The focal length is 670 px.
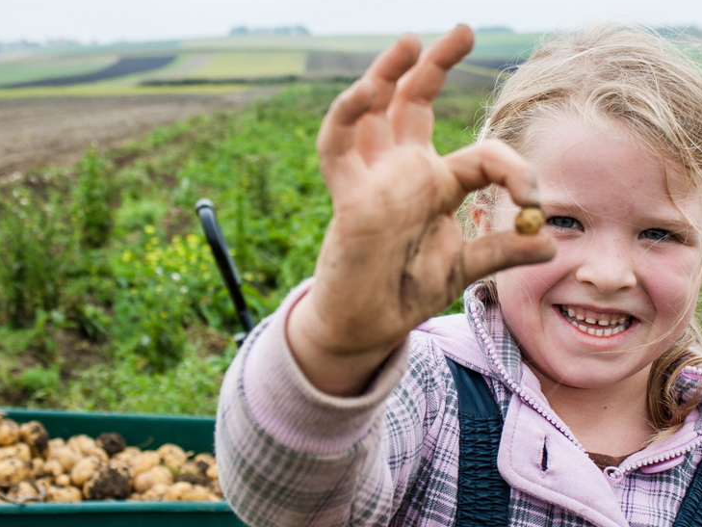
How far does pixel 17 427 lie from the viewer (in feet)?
8.60

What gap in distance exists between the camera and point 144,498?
238 centimetres

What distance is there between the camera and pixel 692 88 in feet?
4.07

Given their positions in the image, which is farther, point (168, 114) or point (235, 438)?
point (168, 114)

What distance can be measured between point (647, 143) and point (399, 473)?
2.28ft

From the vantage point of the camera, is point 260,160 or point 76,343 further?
point 260,160

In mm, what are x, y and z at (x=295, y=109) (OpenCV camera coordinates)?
(-2210, -6098, 26527)

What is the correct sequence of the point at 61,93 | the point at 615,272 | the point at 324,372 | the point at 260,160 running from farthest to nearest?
the point at 61,93 > the point at 260,160 > the point at 615,272 > the point at 324,372

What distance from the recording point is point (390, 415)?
1104 mm

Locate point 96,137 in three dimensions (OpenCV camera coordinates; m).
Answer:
(-7.46, -3.70, 19.68)

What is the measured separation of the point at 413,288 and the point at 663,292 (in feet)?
2.05

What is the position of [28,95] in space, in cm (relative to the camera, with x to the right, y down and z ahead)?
(-2178, -1131, 4537)

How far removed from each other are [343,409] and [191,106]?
36.1 m

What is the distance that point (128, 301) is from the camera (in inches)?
205

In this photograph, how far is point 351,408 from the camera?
0.81 meters

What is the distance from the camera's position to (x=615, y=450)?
51.5 inches

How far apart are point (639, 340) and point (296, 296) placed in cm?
67

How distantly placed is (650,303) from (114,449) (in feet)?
7.24

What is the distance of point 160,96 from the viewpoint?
44.1 meters

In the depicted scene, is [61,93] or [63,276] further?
[61,93]

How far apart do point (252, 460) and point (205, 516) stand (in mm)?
1220

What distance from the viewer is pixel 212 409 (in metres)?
3.56

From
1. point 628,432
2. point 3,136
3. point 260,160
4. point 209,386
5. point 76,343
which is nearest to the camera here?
point 628,432
